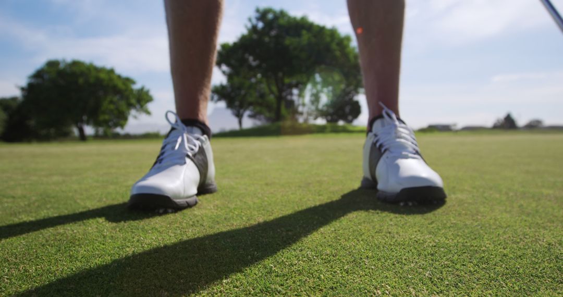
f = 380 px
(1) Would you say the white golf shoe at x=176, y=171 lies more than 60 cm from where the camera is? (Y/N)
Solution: Y
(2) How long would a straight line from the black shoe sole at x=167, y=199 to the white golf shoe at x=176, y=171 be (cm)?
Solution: I get 8.5 cm.
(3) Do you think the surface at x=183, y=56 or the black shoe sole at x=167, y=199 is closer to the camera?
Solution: It's the black shoe sole at x=167, y=199.
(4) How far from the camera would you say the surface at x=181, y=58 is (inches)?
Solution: It's about 33.0 in away.
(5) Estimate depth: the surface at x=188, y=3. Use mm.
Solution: Estimated at 827 mm.
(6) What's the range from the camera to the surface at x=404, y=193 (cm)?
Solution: 71.5 cm or so.
